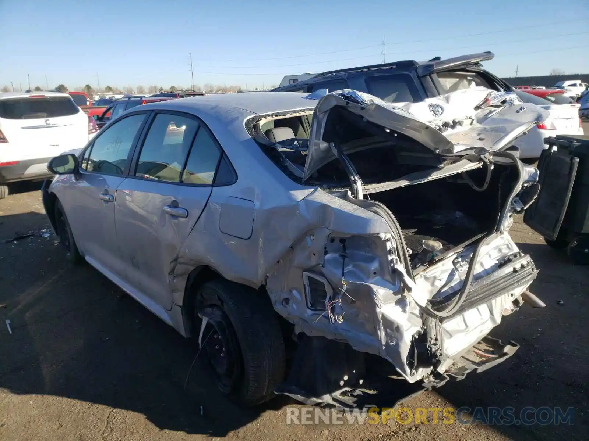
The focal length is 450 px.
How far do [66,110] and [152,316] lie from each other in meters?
6.72

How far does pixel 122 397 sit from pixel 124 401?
0.15 ft

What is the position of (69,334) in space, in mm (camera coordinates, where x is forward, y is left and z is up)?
(3695, 1866, -952)

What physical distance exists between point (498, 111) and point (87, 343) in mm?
3537

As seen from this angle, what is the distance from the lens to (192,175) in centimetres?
290

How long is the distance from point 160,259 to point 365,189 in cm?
156

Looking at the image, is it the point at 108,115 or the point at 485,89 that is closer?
the point at 485,89

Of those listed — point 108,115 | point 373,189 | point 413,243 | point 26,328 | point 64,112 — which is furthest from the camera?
point 108,115

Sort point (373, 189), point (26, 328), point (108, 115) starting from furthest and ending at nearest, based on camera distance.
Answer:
point (108, 115)
point (26, 328)
point (373, 189)

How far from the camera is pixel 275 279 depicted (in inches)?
91.7

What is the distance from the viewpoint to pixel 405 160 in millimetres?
2879

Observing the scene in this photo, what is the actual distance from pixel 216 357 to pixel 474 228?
2.01 metres

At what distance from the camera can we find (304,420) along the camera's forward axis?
2.71m

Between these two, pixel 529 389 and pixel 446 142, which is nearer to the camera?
pixel 446 142

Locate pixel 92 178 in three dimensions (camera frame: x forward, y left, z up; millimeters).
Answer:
(3998, 1817, 382)

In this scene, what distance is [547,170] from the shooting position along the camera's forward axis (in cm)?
469

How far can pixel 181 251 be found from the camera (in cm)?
286

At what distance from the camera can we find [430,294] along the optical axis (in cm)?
235

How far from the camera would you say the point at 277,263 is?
229 centimetres

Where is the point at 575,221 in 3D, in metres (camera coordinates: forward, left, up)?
(4.47, -2.82, -0.01)

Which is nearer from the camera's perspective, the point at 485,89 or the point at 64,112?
the point at 485,89

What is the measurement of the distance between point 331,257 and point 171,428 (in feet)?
4.97

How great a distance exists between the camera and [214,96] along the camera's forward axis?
353 cm
